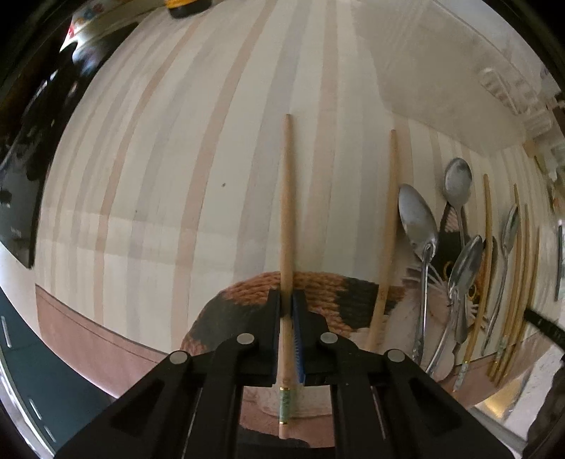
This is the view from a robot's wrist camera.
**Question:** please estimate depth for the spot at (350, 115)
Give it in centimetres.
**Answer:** 14.6

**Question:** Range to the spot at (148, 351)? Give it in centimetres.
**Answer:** 12.7

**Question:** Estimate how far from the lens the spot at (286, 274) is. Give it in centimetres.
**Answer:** 12.9

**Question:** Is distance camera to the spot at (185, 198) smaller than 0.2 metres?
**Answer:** yes

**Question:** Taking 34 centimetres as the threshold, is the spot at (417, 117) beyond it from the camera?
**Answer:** no

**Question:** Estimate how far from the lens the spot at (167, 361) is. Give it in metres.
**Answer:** 0.061

